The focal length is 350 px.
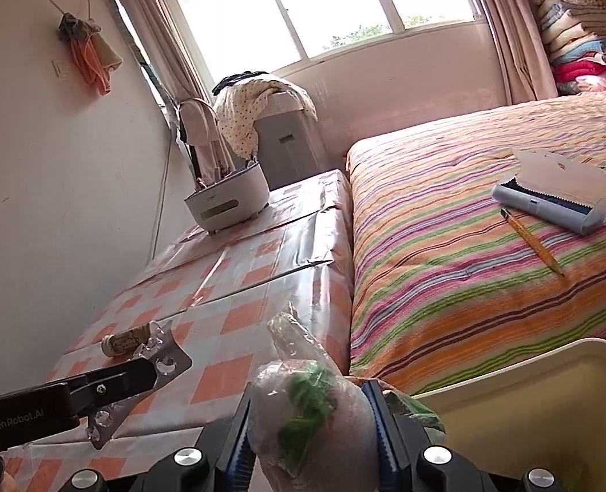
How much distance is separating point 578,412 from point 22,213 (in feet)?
3.75

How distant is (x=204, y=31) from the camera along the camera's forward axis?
7.949ft

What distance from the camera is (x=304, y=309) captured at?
36.6 cm

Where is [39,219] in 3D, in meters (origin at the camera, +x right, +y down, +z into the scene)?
(-0.747, -0.108, 0.798)

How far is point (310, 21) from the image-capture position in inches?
93.43

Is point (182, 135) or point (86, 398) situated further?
point (182, 135)

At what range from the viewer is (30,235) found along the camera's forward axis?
0.76 m

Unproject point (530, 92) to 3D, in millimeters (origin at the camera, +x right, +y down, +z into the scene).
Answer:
(1672, -1236, 2074)

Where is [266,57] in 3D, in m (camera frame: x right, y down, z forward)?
(-0.286, -1.501, 2.491)

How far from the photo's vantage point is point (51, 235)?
2.722 ft

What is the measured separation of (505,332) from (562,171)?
0.22m

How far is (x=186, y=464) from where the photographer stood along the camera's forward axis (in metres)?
0.07

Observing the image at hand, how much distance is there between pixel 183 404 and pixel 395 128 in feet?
8.78

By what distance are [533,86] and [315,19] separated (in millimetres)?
1711

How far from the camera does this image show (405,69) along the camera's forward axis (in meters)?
2.41

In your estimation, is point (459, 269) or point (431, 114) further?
point (431, 114)

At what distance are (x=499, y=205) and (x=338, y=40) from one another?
101.11 inches

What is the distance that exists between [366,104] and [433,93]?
539 mm

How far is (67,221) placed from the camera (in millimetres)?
906

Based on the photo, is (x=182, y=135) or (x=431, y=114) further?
(x=431, y=114)

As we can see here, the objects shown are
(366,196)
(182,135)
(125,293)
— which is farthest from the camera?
(182,135)

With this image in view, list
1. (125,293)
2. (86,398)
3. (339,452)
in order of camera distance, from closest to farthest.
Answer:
(339,452) < (86,398) < (125,293)

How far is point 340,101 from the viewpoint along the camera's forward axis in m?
2.57
